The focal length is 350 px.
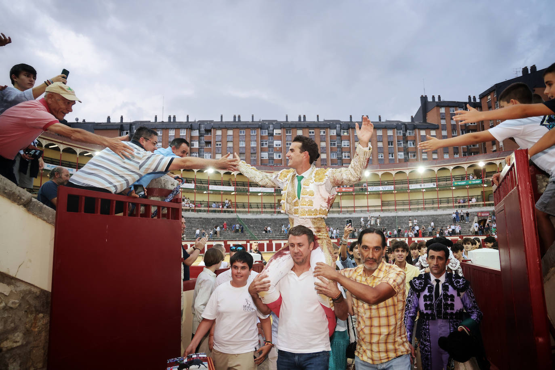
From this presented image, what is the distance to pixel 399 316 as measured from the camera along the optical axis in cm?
290

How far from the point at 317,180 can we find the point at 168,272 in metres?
1.73

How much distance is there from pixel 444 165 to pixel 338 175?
41974mm

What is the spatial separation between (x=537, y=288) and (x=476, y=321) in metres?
1.57

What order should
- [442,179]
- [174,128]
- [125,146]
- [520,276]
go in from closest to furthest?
[520,276] < [125,146] < [442,179] < [174,128]

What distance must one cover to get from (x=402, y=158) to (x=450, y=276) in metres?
50.8

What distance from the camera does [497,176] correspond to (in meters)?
3.20

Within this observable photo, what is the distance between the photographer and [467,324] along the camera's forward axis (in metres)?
3.23

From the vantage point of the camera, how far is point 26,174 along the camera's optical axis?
3672 mm

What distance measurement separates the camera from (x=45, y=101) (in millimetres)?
2883

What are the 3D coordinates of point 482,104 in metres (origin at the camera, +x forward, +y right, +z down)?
(47.53, 27.58, -10.81)

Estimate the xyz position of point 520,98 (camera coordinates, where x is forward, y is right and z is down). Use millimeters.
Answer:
(2787, 1921, -685)

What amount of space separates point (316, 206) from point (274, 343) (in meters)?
1.39

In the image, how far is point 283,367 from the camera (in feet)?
8.65

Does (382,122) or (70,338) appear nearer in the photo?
(70,338)

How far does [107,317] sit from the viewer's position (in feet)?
8.95

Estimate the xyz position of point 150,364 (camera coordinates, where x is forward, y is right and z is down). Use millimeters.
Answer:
(3166, -1137, 1612)

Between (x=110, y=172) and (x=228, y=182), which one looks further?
(x=228, y=182)

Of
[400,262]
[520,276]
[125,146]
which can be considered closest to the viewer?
[520,276]

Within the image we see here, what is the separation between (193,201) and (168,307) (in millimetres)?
36771

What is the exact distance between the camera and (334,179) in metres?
3.26

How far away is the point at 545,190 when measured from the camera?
2.56 m

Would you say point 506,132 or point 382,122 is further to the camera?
point 382,122
